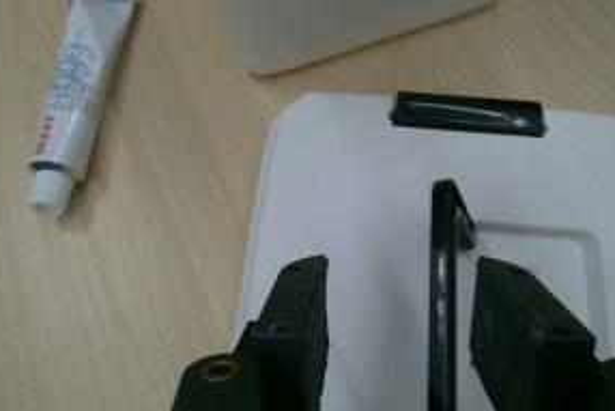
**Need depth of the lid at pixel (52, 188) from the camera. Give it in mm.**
Close to 204 millimetres.

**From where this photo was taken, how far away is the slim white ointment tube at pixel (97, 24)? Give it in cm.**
The slim white ointment tube at pixel (97, 24) sits about 23.9 centimetres away.

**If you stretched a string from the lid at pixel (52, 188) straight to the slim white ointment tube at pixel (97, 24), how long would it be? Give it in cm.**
My estimate is 9.6 centimetres.

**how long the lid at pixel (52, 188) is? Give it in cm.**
That's around 2.0 centimetres.

